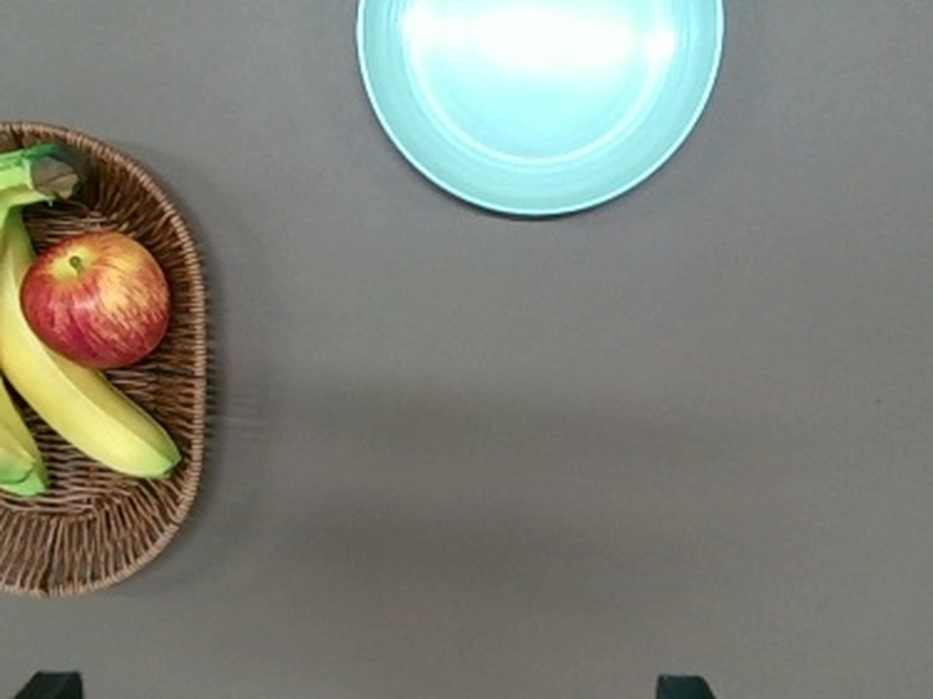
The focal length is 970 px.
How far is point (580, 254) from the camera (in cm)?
56.2
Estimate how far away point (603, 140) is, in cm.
54.3
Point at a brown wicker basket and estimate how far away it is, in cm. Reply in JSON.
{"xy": [85, 533], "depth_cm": 59.3}
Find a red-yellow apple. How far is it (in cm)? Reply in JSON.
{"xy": [95, 294], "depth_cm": 51.0}
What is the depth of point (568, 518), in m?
0.586
